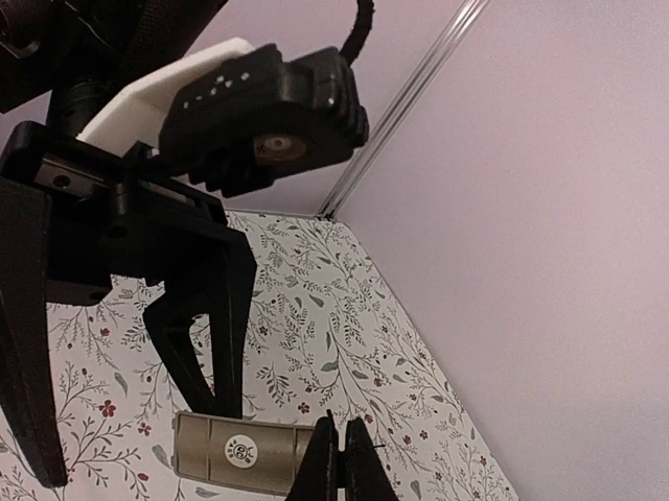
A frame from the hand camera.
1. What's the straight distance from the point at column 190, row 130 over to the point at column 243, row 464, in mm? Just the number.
97
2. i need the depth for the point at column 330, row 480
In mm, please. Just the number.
65
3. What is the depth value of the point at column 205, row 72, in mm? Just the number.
84
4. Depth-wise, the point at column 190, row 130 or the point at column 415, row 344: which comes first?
point at column 190, row 130
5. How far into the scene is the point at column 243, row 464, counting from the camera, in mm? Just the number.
93
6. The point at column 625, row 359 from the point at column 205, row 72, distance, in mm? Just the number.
625
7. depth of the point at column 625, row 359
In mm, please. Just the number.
410
